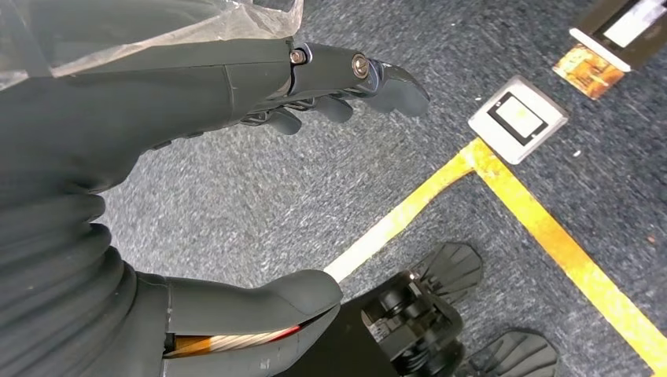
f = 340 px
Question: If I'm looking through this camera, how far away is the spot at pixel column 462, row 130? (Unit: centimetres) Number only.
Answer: 61.6

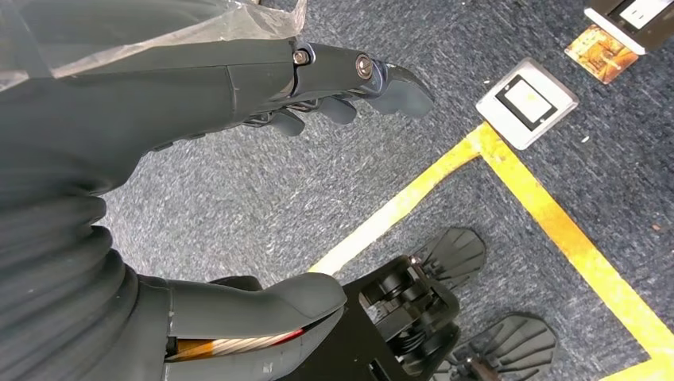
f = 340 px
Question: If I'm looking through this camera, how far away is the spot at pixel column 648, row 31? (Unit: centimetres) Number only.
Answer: 50.1

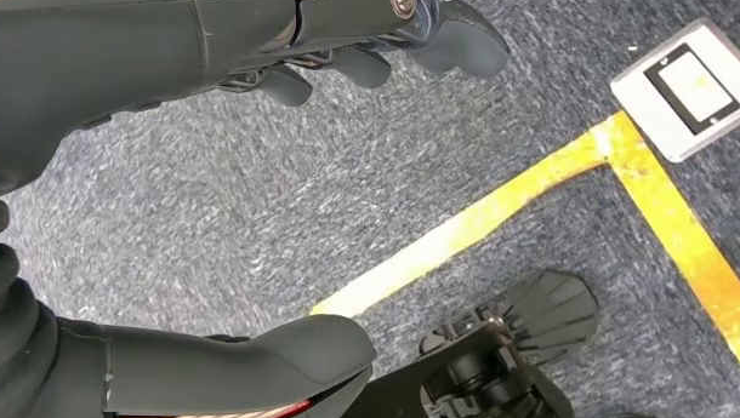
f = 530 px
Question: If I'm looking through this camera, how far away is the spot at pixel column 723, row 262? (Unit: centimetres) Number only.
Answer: 53.6

